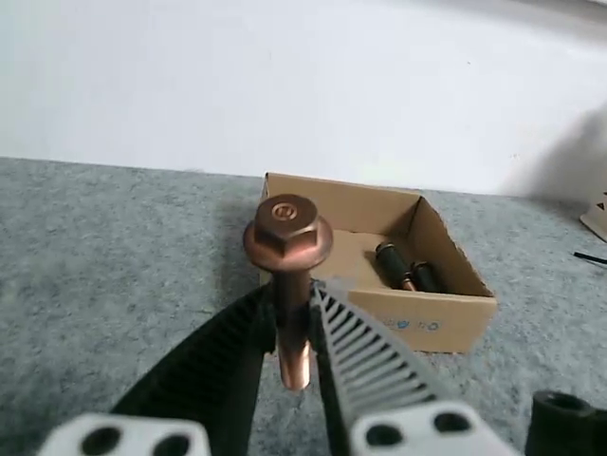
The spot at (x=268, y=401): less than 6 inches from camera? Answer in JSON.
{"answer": false}

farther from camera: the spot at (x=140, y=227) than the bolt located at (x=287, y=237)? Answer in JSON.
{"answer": true}

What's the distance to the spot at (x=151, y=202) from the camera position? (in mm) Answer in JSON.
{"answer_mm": 393}

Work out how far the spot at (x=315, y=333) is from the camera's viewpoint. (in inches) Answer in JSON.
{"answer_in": 4.4}

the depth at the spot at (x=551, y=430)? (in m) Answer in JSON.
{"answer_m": 0.134}

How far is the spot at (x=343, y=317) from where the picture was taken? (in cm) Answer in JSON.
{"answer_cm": 11.2}

